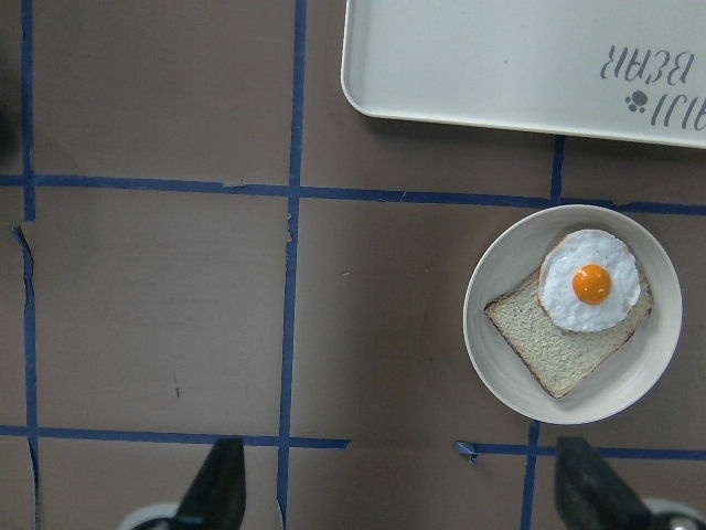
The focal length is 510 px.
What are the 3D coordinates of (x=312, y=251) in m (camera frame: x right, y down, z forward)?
(-0.042, -0.012, 0.478)

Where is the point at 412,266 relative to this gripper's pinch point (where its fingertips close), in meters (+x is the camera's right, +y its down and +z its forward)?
(0.039, -0.056, 0.320)

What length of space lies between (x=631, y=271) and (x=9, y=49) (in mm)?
595

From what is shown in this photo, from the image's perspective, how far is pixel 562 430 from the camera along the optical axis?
1.635 feet

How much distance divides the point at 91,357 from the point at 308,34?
1.189 feet

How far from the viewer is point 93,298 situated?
48.0 cm

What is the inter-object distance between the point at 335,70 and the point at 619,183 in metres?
0.282

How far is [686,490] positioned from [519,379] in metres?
0.216

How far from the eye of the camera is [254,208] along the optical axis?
1.552ft

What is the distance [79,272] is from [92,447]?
0.172 meters

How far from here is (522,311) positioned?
0.466m

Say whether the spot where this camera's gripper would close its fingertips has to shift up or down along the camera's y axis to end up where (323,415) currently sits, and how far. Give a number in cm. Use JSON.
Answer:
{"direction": "down", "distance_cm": 8.8}

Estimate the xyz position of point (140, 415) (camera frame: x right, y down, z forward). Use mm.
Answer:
(-210, 146, 492)

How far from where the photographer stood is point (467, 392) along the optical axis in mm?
493

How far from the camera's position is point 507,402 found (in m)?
0.466

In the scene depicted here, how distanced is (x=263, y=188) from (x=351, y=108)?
0.109m

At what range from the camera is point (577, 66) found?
0.462m

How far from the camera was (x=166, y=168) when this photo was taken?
18.44 inches

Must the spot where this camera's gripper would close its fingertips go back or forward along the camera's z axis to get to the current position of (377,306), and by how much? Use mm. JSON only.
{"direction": "forward", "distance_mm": 323}

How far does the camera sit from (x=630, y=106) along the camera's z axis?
466 millimetres

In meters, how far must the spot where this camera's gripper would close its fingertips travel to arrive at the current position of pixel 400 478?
0.374

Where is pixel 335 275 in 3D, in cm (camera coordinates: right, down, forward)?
(-2.1, 1.1, 48.0)
